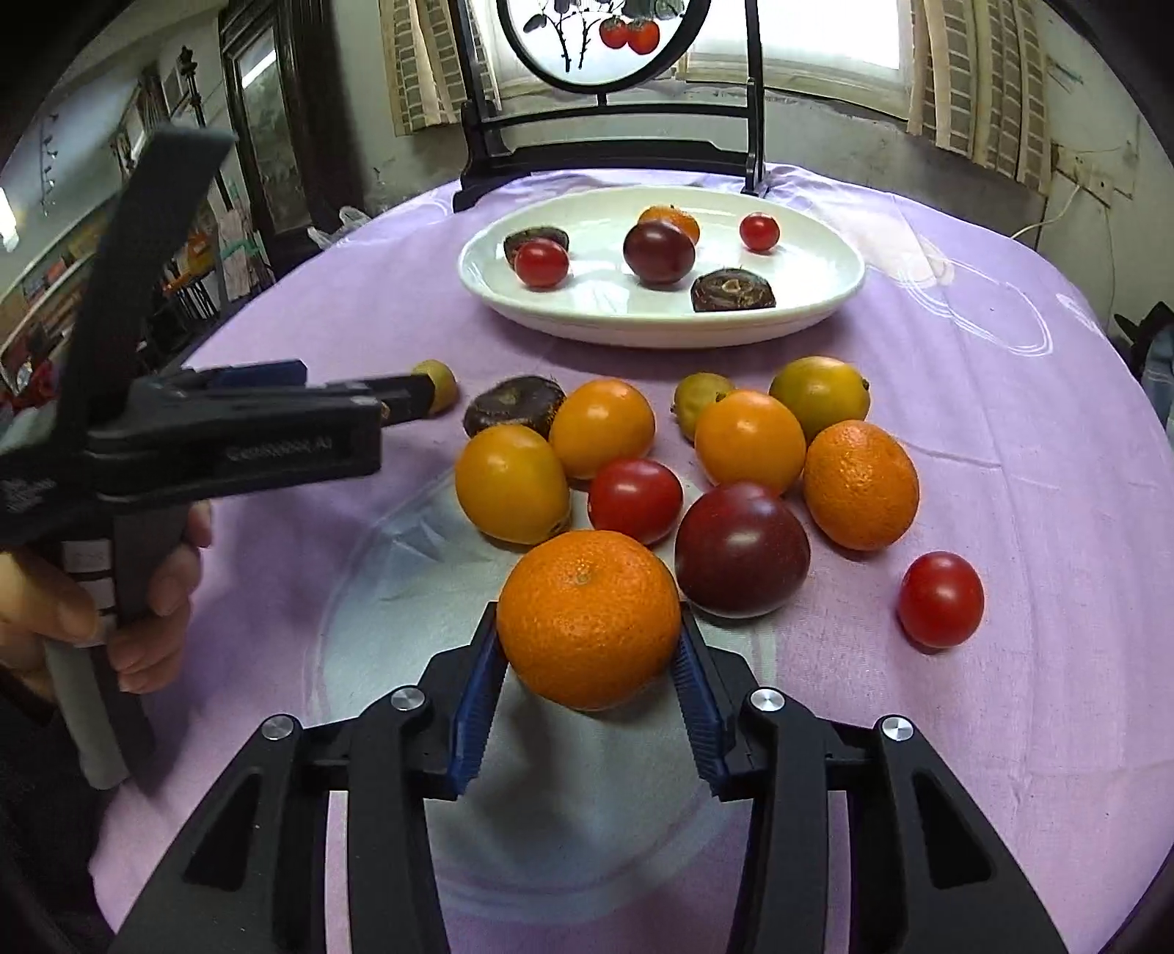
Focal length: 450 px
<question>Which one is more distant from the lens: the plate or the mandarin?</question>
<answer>plate</answer>
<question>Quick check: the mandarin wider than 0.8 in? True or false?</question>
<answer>true</answer>
